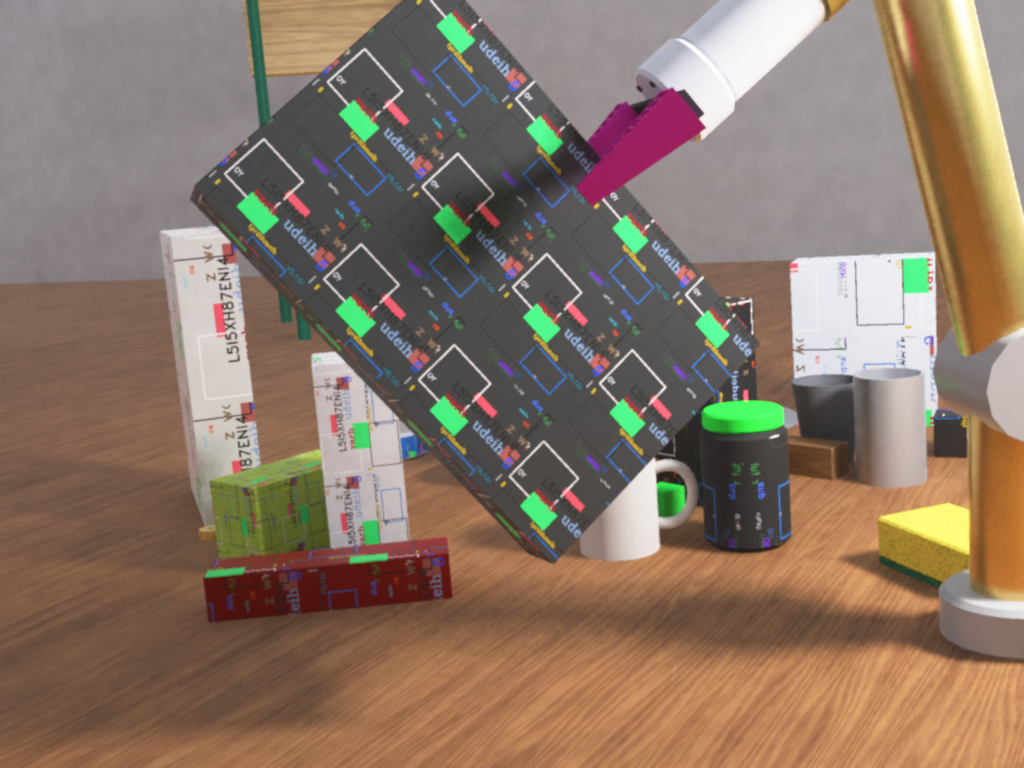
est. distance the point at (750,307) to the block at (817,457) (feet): 0.6
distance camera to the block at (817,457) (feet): 4.3
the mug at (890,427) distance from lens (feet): 4.1
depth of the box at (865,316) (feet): 4.9
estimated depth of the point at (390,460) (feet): 3.6
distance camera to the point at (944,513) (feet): 3.4
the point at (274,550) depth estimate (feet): 3.7
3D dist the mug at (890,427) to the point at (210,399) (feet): 2.2
